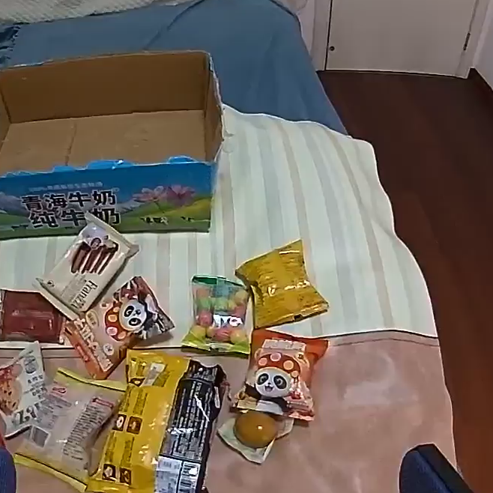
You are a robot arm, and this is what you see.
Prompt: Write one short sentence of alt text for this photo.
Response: Colourful snack packets lie scattered on a bed in front of an open cardboard box.

Prompt: Between the candy bag at <217, 311> and the object at <188, 434>, what's closest to the camera?
Response: the object at <188, 434>

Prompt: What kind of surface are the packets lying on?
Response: A bed with fabric covers

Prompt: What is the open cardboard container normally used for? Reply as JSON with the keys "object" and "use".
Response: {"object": "cardboard box", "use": "holding and carrying goods"}

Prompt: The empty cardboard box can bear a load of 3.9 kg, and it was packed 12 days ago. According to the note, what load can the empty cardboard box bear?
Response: 3.9 kg

